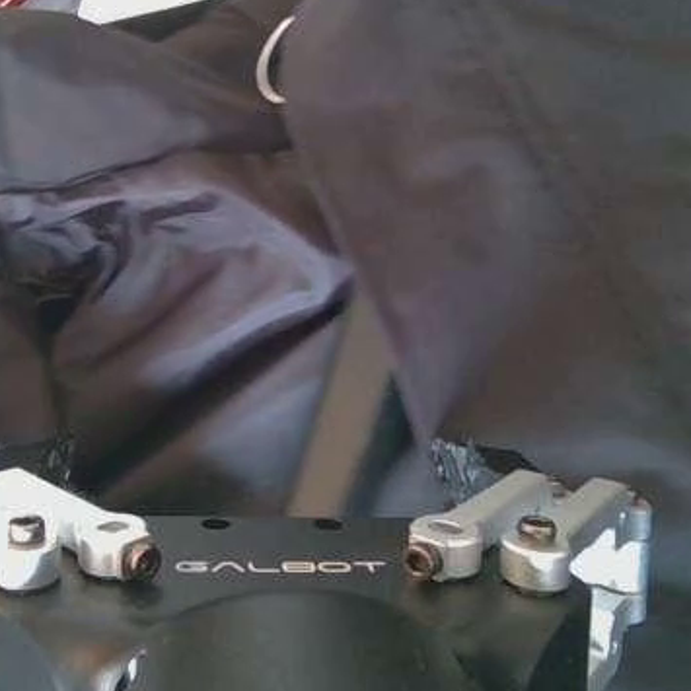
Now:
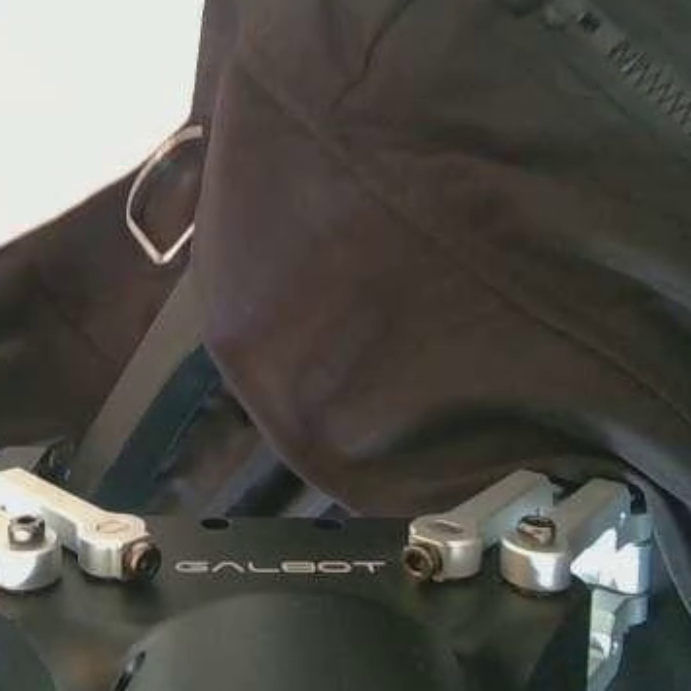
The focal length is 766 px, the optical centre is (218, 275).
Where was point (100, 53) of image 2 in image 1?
out of view
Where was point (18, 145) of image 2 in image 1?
out of view
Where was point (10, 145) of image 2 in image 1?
out of view
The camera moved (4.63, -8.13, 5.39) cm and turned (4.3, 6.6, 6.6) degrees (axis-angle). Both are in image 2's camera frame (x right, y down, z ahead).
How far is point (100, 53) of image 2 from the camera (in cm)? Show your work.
In image 1: out of view, so can't triangulate
Depth by eye ≈ 47.1 cm
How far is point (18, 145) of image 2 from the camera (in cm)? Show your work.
In image 1: out of view, so can't triangulate
Depth by eye ≈ 47.8 cm
